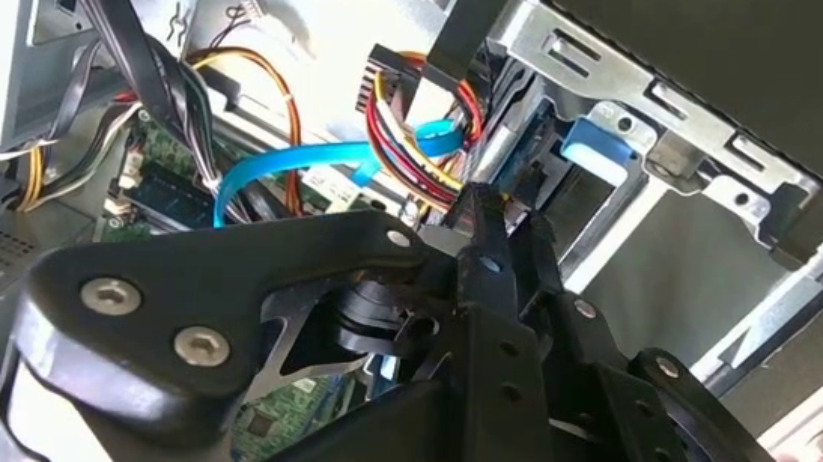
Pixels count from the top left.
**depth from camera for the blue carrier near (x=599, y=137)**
14 cm

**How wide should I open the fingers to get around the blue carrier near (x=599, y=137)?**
1 cm

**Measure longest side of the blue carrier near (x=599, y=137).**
2 cm

